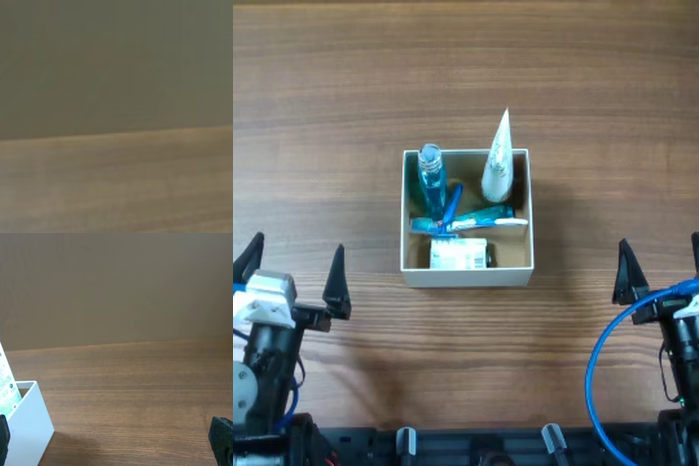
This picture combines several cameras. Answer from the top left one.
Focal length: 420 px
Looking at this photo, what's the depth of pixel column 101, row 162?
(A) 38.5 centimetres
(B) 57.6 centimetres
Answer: (B) 57.6 centimetres
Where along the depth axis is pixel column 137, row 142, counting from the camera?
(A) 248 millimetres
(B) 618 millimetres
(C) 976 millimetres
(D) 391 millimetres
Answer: (B) 618 millimetres
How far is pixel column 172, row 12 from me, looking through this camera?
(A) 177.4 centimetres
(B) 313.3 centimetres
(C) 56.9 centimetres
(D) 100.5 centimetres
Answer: (C) 56.9 centimetres
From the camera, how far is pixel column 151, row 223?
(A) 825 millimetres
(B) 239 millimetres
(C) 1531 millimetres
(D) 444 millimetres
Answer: (D) 444 millimetres
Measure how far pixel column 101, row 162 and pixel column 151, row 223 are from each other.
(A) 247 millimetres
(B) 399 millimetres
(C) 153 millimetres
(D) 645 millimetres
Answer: (C) 153 millimetres
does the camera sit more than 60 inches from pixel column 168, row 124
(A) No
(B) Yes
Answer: (A) No
